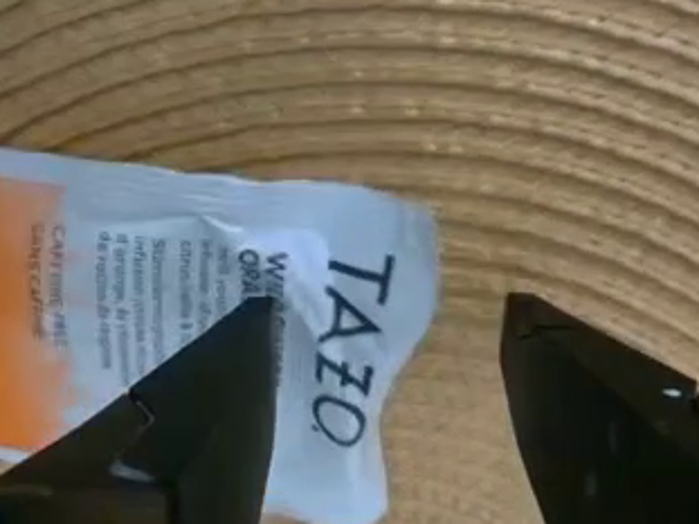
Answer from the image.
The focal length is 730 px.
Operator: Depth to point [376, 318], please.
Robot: 11.5 centimetres
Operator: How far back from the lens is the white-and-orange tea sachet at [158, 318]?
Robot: 11.7 centimetres
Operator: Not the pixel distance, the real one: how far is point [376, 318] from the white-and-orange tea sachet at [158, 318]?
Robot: 3.5 centimetres
